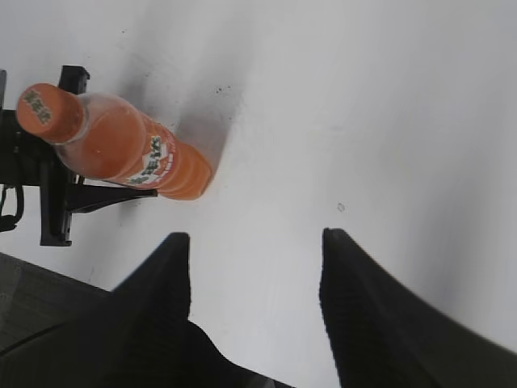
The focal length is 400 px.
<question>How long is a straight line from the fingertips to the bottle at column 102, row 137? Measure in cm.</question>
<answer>17.2 centimetres.</answer>
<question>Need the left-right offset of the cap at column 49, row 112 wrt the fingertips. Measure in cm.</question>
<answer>11.1 centimetres left.</answer>
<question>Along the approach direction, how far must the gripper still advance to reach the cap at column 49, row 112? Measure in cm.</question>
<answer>11.8 centimetres.</answer>
